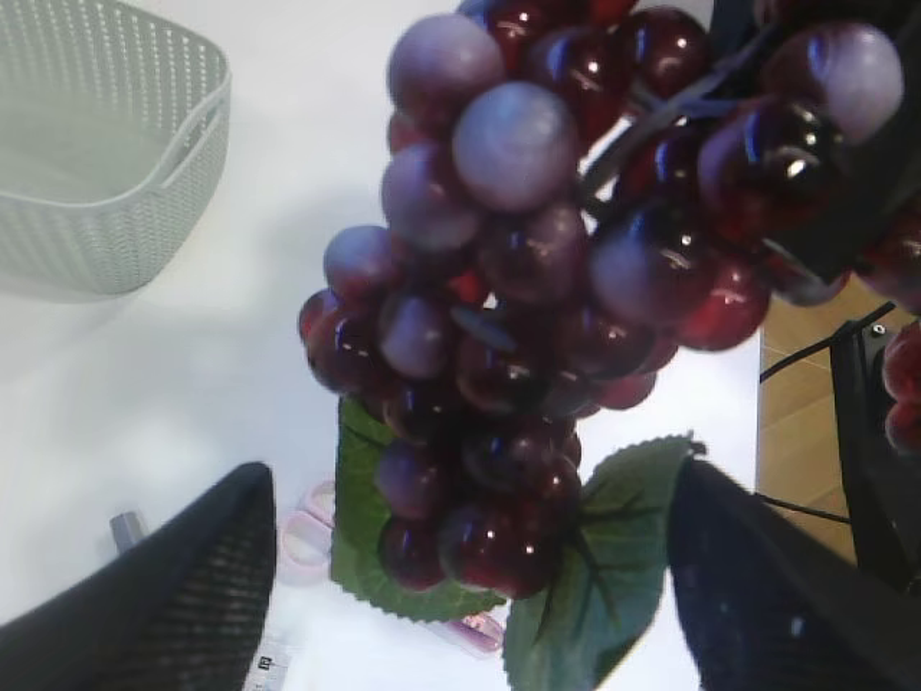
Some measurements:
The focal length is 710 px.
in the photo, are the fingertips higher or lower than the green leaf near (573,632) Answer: Higher
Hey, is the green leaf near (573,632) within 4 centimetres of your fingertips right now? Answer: Yep
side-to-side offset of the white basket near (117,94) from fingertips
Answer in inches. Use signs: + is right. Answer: -9
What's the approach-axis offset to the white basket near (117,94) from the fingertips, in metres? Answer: 0.38
